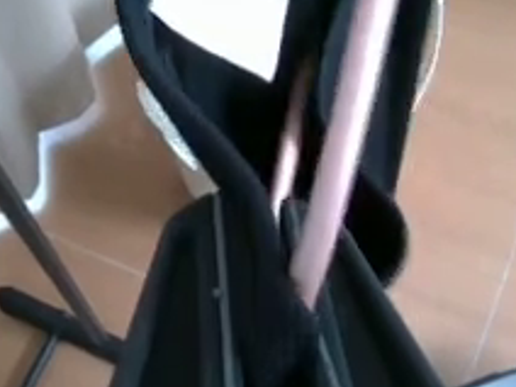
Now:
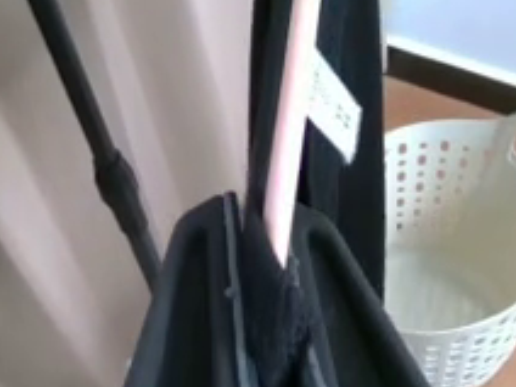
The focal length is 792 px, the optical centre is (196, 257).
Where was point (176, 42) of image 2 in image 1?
out of view
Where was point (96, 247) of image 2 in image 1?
out of view
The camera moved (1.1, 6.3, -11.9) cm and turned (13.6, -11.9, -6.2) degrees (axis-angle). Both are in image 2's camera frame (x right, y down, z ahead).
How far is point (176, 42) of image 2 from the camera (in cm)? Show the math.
Match in image 1: out of view, so can't triangulate
Depth ≈ 98.2 cm
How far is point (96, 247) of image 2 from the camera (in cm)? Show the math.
Match in image 1: out of view, so can't triangulate
Depth ≈ 114.7 cm
